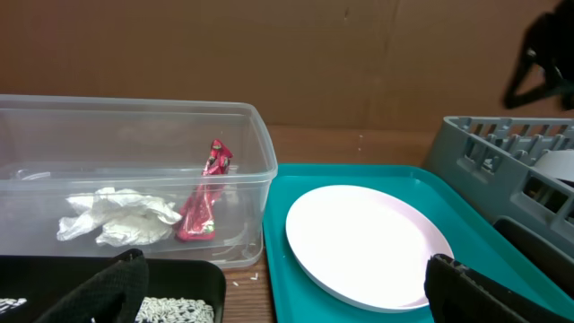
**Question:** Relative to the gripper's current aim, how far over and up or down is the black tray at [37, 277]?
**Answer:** left: 20.3 centimeters, down: 11.5 centimeters

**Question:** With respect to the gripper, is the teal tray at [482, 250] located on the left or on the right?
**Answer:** right

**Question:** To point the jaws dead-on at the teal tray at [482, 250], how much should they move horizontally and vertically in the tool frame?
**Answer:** right: 24.5 centimeters, down: 18.6 centimeters

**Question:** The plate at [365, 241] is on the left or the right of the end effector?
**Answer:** right

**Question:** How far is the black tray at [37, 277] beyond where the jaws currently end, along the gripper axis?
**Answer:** 9.8 centimeters

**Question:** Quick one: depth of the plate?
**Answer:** 33.8 centimeters

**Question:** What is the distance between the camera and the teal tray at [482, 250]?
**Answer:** 36.1 centimeters

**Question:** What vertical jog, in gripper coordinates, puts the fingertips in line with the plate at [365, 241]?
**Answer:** down: 15.9 centimeters

